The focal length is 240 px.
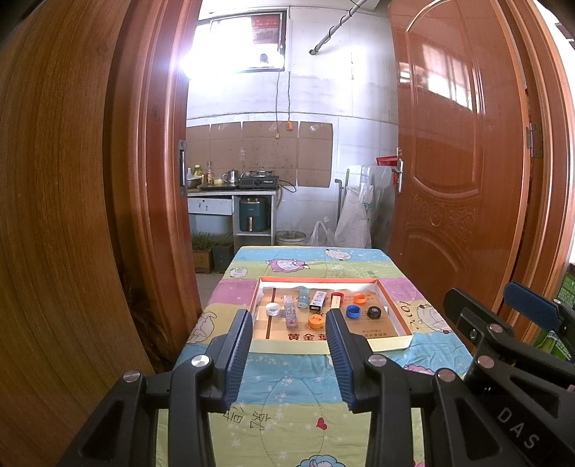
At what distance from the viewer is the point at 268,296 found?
0.538 m

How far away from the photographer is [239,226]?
201.7 centimetres

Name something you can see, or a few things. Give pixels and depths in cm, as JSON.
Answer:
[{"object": "kitchen counter", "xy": [231, 195], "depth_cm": 185.5}, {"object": "cartoon-print cloth", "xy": [293, 413], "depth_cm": 24.8}]

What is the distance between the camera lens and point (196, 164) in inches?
89.86

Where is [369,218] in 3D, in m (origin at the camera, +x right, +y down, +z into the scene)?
(0.606, -0.119, 1.678)

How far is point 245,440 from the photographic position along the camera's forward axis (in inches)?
7.87

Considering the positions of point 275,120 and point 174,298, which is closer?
point 174,298

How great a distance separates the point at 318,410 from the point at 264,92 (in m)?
2.504

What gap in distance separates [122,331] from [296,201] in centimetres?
215.1

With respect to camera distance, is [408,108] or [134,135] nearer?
[134,135]

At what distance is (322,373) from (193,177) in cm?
207.9

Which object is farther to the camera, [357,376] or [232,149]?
[232,149]

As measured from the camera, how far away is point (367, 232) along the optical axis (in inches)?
65.87

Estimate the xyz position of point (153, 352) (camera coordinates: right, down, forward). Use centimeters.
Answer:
(-20.6, 17.6, 28.7)

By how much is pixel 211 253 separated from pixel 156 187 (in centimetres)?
183.5

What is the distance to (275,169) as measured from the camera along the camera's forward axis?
2291 millimetres

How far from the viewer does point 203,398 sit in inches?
2.35

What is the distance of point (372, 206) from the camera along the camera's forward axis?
1.701 metres
